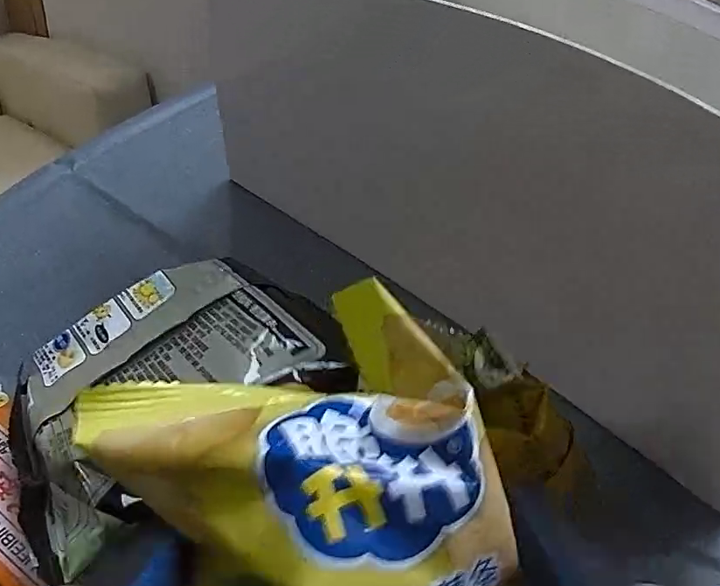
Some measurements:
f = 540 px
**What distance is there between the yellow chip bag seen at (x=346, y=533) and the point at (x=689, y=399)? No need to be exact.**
Looks like 125 millimeters.

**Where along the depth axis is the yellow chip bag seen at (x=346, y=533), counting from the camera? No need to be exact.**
Looks like 77 millimeters.

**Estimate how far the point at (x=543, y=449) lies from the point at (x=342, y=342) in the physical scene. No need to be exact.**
approx 58 millimeters

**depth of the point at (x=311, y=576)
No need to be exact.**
About 73 millimeters.

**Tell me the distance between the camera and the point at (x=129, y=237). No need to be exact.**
Estimated at 246 millimeters.

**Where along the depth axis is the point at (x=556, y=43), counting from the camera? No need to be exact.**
It's about 119 millimeters away.

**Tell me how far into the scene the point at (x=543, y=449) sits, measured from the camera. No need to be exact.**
Estimated at 124 millimeters.

